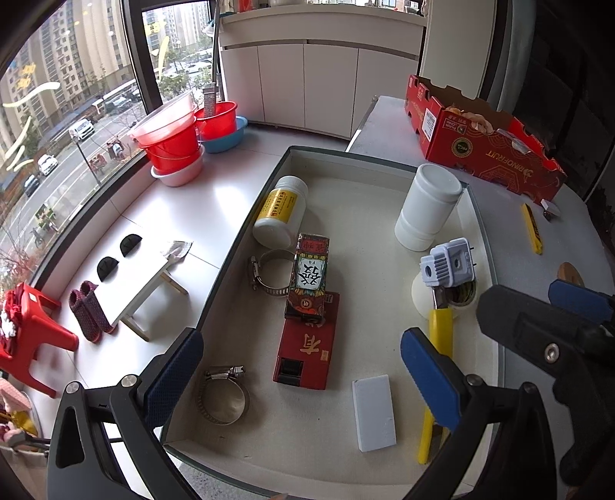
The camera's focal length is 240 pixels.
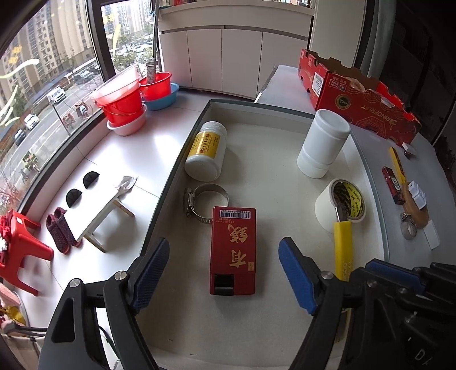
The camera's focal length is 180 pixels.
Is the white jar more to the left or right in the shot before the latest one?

right

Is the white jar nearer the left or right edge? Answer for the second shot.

right

